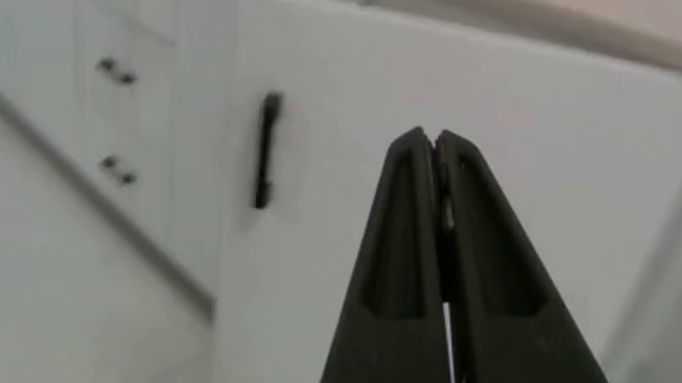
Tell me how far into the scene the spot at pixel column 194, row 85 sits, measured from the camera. It's 103.5 centimeters away.
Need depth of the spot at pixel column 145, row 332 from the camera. Roughly 110.2 centimeters from the viewpoint.
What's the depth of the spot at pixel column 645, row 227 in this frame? The spot at pixel column 645, row 227 sits about 45.6 centimeters away.
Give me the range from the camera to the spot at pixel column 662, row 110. Close to 43.1 centimeters.
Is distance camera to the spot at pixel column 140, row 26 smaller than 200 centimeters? yes
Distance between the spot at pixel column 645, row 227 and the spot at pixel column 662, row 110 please Approximately 10.0 centimeters.
